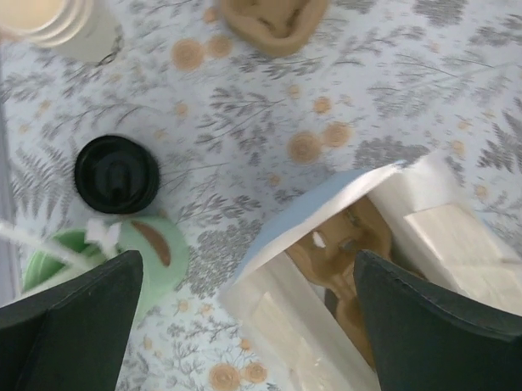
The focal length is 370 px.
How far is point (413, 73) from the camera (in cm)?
42.7
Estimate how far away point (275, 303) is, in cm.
23.1
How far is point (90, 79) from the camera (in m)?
0.46
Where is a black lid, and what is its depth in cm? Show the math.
Position in the image: (115, 169)
Edges: (74, 174), (159, 174)
Size in the image = 159 − 74 = 85 px
Actual size ≈ 9.2 cm
Depth = focal length × actual size ÷ size in the image = 370 × 9.2 ÷ 85 = 40.0 cm
